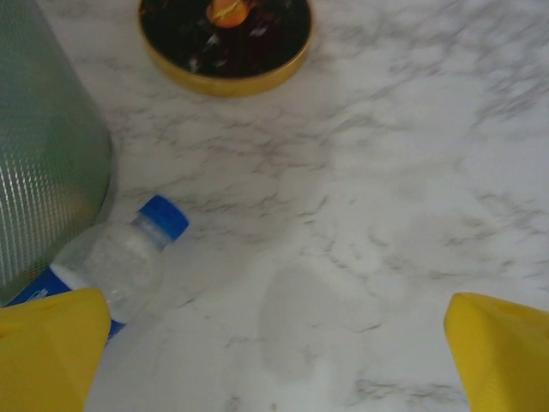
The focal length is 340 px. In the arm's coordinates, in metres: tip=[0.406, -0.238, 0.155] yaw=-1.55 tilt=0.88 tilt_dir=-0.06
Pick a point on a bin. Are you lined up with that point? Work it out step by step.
Bin: pixel (44, 145)
Going straight down, the gripper lands at: (256, 321)
Offset right in the picture ≈ -0.106 m
Offset up in the picture ≈ 0.074 m
Picture right, in the arm's axes = (cos(yaw), sin(yaw)) = (cos(-1.55), sin(-1.55)) = (0.021, -1.000)
Picture up, in the arm's axes = (-sin(yaw), cos(yaw)) = (1.000, 0.021)
Move = offset right * picture right + offset up * picture up = -0.106 * (0.021, -1.000) + 0.074 * (1.000, 0.021) = (0.072, 0.108) m
Target = tip + move = (0.406, -0.238) + (0.072, 0.108) = (0.478, -0.130) m
Distance to move = sqrt(0.072^2 + 0.108^2) = 0.130 m
Lined up (within 0.02 m)? 0.130 >= 0.02, so no
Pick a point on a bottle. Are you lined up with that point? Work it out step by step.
Bottle: pixel (115, 257)
Going straight down, the gripper lands at: (256, 321)
Offset right in the picture ≈ -0.085 m
Offset up in the picture ≈ 0.033 m
Picture right, in the arm's axes = (cos(yaw), sin(yaw)) = (cos(-1.55), sin(-1.55)) = (0.021, -1.000)
Picture up, in the arm's axes = (-sin(yaw), cos(yaw)) = (1.000, 0.021)
Move = offset right * picture right + offset up * picture up = -0.085 * (0.021, -1.000) + 0.033 * (1.000, 0.021) = (0.031, 0.086) m
Target = tip + move = (0.406, -0.238) + (0.031, 0.086) = (0.437, -0.152) m
Distance to move = sqrt(0.031^2 + 0.086^2) = 0.091 m
Lined up (within 0.02 m)? 0.091 >= 0.02, so no
